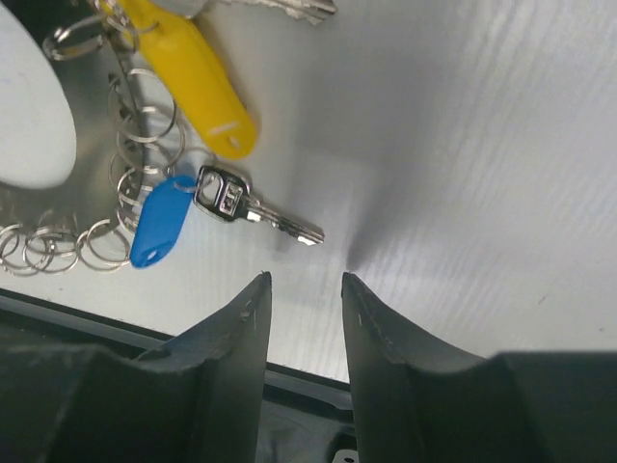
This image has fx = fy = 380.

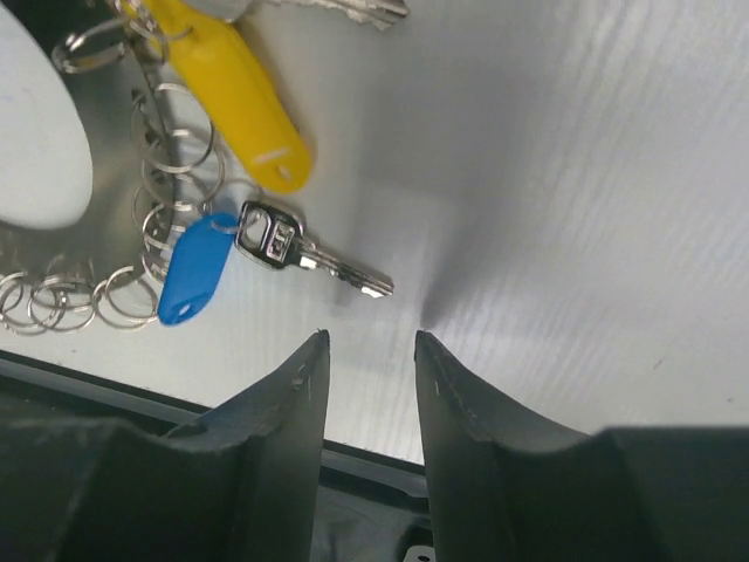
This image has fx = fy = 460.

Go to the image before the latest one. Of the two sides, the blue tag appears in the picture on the left.
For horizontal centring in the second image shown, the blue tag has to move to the right.
